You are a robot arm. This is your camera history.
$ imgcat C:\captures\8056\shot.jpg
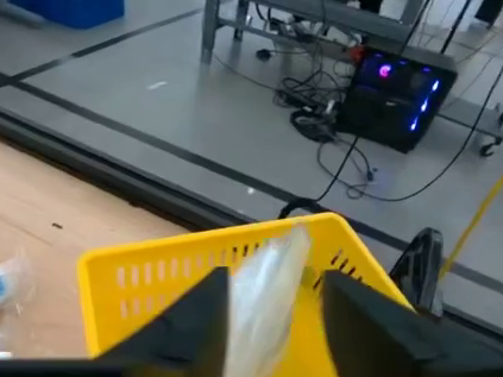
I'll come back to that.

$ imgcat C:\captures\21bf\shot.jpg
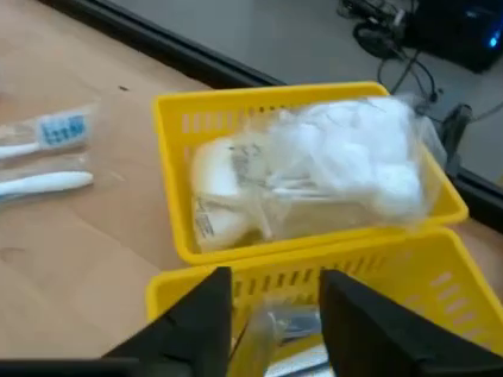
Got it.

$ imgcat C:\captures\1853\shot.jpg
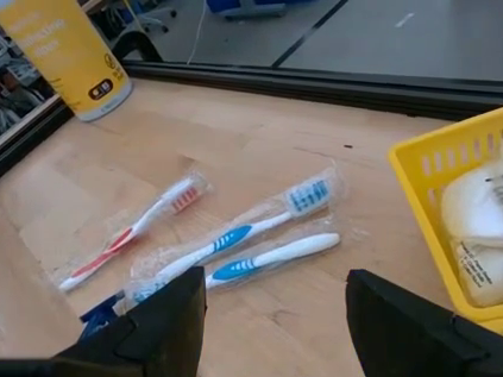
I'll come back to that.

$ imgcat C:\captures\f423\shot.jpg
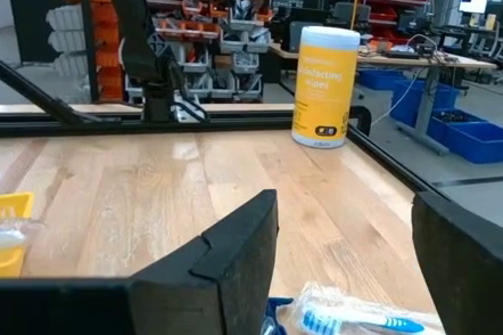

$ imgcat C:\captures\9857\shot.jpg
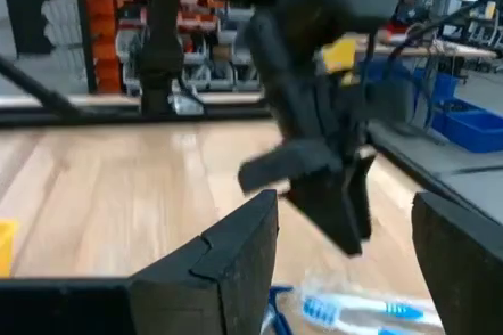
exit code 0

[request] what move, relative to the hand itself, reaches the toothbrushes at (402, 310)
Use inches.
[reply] right 2.8, then down 7.6, then forward 5.9
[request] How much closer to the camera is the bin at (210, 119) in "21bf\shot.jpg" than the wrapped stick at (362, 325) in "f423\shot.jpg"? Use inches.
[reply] 3.1
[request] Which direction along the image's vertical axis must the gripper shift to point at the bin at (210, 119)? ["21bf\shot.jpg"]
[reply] up
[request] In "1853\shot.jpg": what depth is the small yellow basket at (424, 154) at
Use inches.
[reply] 8.6
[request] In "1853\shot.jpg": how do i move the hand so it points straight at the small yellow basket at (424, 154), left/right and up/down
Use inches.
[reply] right 3.8, then up 0.4
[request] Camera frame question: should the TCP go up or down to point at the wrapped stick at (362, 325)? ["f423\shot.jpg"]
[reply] down
